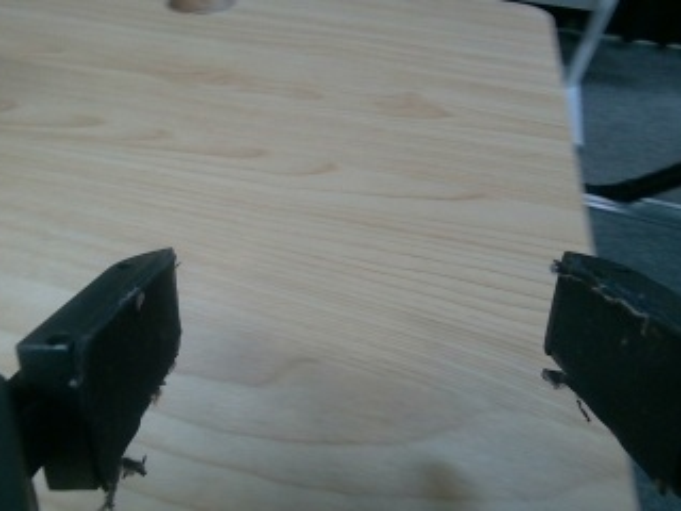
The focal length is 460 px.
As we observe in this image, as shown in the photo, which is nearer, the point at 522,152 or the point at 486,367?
the point at 486,367

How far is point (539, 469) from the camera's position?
0.12 m

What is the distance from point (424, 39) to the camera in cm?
30.8

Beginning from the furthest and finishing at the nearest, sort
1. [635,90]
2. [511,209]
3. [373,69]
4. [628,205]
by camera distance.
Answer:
[635,90] > [628,205] > [373,69] > [511,209]

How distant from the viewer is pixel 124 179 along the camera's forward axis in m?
0.19

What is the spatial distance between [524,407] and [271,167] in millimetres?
136

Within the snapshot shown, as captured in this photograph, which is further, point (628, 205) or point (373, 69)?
point (628, 205)

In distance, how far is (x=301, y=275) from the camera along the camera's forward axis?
16.4 centimetres

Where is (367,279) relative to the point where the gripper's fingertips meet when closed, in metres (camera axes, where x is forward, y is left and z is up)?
(0.052, -0.006, -0.002)

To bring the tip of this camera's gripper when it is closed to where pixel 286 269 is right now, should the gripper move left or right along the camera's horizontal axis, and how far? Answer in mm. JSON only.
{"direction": "left", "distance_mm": 22}

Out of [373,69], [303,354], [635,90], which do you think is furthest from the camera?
[635,90]

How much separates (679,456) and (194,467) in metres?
0.10

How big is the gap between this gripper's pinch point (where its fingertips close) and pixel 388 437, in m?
0.05

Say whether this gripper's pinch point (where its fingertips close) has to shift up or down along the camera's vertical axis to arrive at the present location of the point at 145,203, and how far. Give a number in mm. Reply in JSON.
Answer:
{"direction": "up", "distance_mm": 28}

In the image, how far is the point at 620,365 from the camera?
7.7 cm

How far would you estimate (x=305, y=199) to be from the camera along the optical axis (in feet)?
0.63

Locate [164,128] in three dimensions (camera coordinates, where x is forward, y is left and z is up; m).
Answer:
(0.219, 0.085, 0.061)

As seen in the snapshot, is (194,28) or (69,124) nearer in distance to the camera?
(69,124)

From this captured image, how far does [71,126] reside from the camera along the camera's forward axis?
8.49 inches

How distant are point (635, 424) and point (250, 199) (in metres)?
0.15

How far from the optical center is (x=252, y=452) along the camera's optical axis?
0.399 ft

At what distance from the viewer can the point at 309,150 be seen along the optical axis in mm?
214

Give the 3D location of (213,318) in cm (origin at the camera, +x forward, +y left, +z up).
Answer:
(14.8, 4.1, -2.0)

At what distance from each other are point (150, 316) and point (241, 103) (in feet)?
0.60

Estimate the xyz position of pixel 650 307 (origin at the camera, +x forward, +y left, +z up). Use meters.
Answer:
(0.073, -0.048, -0.008)

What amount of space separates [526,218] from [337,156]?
8.5 cm

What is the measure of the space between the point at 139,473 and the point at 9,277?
0.09m
